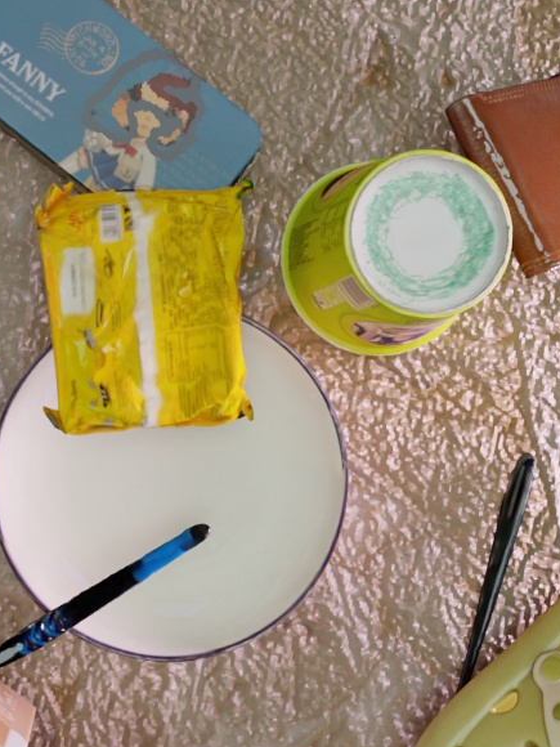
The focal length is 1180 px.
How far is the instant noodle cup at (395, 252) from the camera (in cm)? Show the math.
Endpoints: (280, 252), (512, 252)
True size ~ 12.0 cm
Size in pixels = 512 - 280 = 232 px
Depth = focal length * true size / size in pixels = 1180 * 12.0 / 232 = 61.0 cm
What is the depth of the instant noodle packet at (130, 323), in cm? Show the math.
Endpoints: (143, 190), (143, 426)
True size ~ 11.9 cm
Size in pixels = 426 - 190 = 236 px
Depth = focal length * true size / size in pixels = 1180 * 11.9 / 236 = 59.5 cm
